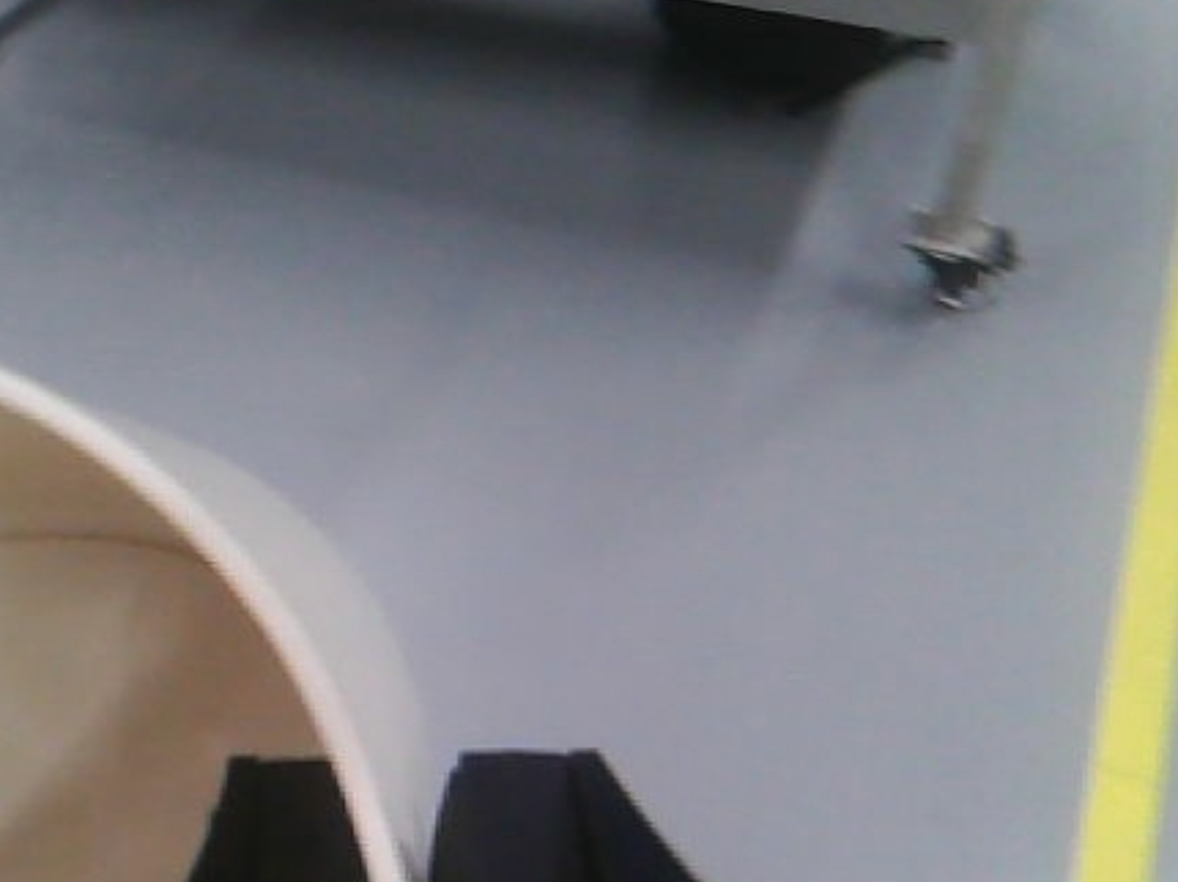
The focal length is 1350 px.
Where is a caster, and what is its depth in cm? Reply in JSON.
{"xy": [971, 256], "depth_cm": 142.0}
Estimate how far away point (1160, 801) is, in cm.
113.4
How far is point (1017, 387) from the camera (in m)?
1.421
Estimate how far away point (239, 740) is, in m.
0.193
